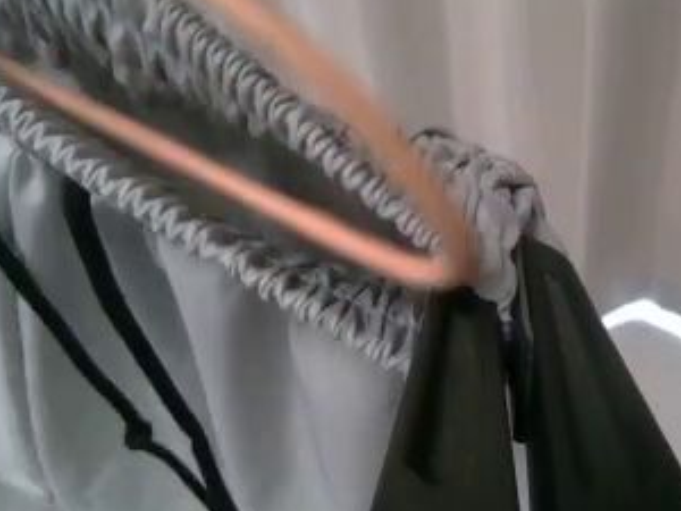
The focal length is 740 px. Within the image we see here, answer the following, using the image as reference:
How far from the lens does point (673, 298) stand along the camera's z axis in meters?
1.30

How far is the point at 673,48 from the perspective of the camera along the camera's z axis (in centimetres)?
100.7

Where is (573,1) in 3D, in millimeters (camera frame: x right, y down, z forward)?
(351, -384, 1069)

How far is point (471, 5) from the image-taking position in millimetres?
1207

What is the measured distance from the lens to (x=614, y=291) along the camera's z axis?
4.392ft

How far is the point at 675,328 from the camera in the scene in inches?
51.49

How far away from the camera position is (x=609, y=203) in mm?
1215

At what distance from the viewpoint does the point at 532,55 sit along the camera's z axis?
1.17 metres

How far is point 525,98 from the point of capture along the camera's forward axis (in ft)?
4.07

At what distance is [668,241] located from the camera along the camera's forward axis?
4.059 feet
